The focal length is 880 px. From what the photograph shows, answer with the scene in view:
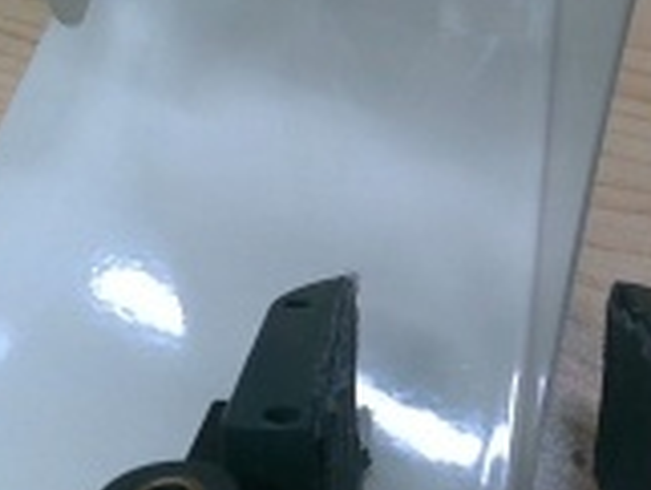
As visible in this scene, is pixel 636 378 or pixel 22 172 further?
pixel 22 172

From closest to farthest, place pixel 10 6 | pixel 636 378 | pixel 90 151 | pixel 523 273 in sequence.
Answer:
1. pixel 636 378
2. pixel 523 273
3. pixel 90 151
4. pixel 10 6

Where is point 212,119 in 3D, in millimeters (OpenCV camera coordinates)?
(-17, -20, 144)

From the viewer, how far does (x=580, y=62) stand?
0.145 meters

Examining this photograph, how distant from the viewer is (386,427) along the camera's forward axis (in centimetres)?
11.1

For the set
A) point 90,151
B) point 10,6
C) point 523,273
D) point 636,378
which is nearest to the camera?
point 636,378

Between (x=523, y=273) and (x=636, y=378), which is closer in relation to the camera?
(x=636, y=378)

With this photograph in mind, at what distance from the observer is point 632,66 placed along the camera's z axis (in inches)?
5.64

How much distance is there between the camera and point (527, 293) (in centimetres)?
12.0

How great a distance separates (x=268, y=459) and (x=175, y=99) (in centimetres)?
9.1

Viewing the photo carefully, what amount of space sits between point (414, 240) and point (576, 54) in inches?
1.82

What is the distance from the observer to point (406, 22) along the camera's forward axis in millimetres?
154

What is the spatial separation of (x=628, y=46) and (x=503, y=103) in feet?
0.082

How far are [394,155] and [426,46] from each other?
0.080 ft

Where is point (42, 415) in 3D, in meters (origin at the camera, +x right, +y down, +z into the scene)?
(-0.036, 0.022, 0.117)

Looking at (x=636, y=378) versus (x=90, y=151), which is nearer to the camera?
(x=636, y=378)

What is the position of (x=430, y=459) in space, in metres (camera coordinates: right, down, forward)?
(0.013, 0.027, 0.108)

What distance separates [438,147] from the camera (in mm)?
137

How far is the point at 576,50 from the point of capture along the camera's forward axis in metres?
0.147

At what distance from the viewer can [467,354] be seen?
4.55 inches

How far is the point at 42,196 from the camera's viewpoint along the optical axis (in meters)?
0.138

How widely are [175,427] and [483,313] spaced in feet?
0.143

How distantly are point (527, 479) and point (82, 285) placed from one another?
0.067 m
